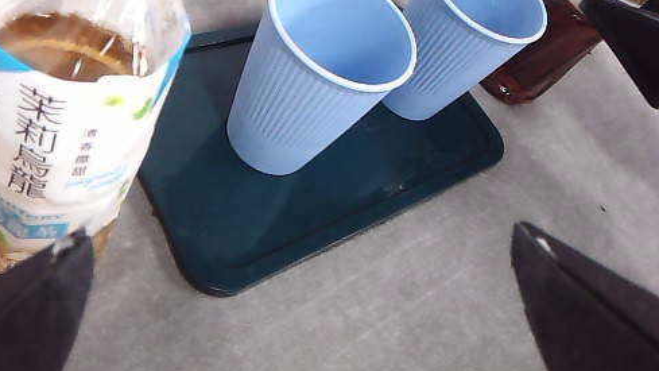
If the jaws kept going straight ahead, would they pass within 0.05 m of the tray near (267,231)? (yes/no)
no

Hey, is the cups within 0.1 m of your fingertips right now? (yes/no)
no

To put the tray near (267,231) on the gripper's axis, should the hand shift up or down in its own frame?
down

